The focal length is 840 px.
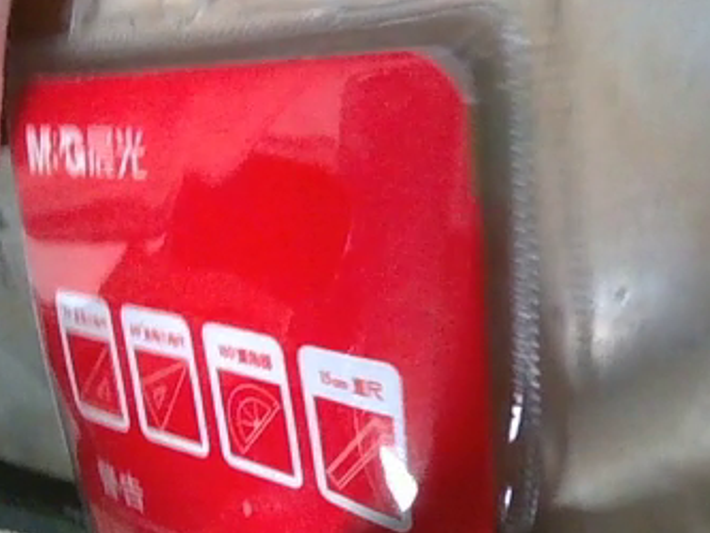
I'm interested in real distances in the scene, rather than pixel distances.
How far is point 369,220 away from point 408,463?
0.027 metres

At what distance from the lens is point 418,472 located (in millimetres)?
90

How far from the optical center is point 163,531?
0.132m

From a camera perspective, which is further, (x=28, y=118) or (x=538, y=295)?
(x=28, y=118)

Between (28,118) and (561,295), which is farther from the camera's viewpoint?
(28,118)

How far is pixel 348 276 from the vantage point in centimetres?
9.0

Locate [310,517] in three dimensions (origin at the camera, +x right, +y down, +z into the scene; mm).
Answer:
(-5, 31, 103)

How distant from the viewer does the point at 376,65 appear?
8.2 cm

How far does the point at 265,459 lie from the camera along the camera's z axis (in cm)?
10.6

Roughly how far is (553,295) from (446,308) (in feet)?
0.050

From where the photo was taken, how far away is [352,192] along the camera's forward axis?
0.086 m

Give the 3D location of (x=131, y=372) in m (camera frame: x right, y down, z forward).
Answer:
(-0.032, 0.015, 0.124)

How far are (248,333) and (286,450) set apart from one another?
0.015m

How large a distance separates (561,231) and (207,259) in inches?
1.71

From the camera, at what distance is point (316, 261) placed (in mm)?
92

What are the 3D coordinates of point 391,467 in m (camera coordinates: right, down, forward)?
(0.004, 0.022, 0.092)

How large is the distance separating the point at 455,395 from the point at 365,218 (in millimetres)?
20

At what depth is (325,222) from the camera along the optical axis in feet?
0.295

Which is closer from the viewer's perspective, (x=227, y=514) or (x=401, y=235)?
(x=401, y=235)

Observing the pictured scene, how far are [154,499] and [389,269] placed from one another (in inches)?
2.64

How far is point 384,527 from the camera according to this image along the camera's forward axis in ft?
0.311
